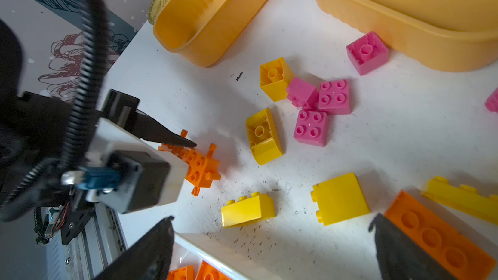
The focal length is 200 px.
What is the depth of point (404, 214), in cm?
16.6
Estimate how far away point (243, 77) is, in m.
0.320
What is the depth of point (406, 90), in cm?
20.9
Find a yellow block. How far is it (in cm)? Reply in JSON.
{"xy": [495, 207], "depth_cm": 13.1}
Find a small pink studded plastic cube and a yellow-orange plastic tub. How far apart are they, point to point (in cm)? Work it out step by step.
Small pink studded plastic cube: at (310, 133), depth ~ 21.4 cm
Yellow-orange plastic tub: at (194, 12), depth ~ 42.4 cm
Gap in the image plane ~ 29.8 cm
Depth gap = 42.4 - 21.4 = 21.0 cm
Distance = sqrt(gap in the image plane**2 + depth gap**2) = sqrt(29.8**2 + 21.0**2) = 36.5 cm
